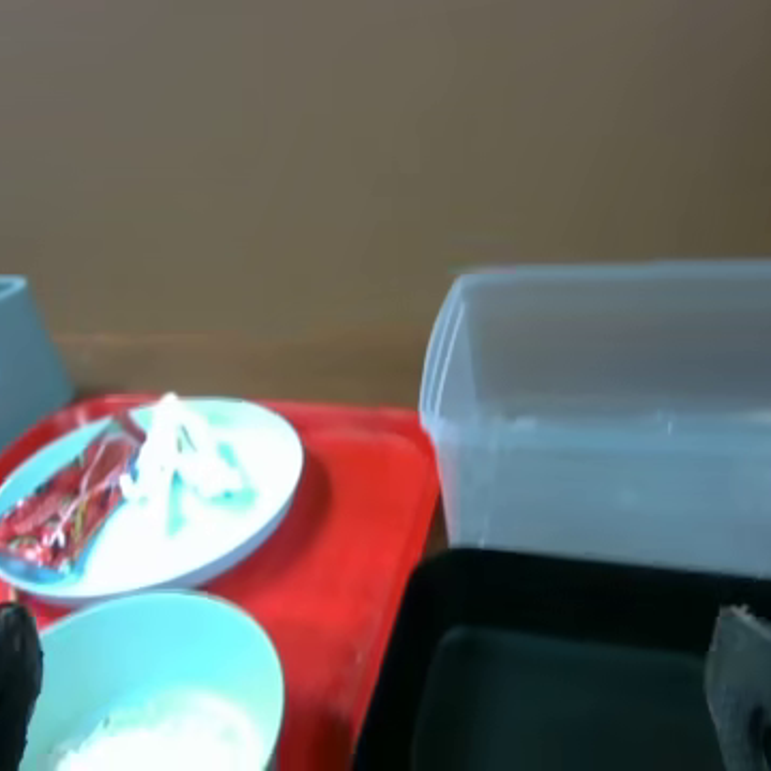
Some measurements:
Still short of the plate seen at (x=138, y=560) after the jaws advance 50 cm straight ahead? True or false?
False
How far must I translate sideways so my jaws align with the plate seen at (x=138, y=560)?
12.7 cm to the left
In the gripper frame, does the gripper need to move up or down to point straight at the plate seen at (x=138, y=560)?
Down
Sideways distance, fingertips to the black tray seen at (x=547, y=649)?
7.4 cm to the right
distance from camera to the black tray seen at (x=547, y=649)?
29.9 cm
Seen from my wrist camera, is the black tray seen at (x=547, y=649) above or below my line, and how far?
15.7 cm down
